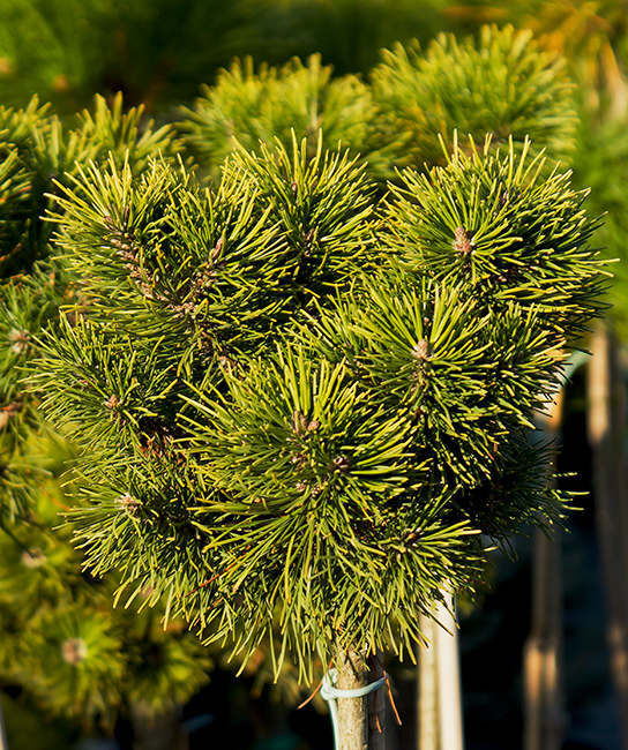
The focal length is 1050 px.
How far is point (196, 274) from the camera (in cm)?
46.8
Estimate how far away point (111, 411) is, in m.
0.474
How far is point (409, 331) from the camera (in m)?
0.447
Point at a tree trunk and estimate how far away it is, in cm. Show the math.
Location: (352, 705)
Endpoints: (352, 651), (352, 749)
Size in pixels = 749 - 651 = 98 px
Physical size ≈ 4.8 cm
Depth = focal length * physical size / size in pixels = 1050 * 4.8 / 98 = 51.4 cm
